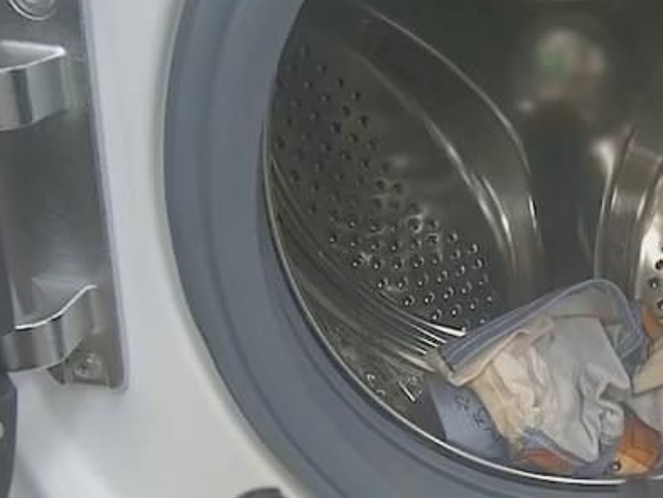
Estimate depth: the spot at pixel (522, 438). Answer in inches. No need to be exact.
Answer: Estimated at 15 in.
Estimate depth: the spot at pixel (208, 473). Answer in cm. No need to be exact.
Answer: It's 31 cm away.
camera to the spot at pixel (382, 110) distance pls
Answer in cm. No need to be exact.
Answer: I'd estimate 56 cm.
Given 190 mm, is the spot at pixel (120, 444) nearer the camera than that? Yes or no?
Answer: no
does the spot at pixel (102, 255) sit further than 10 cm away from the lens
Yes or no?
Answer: yes
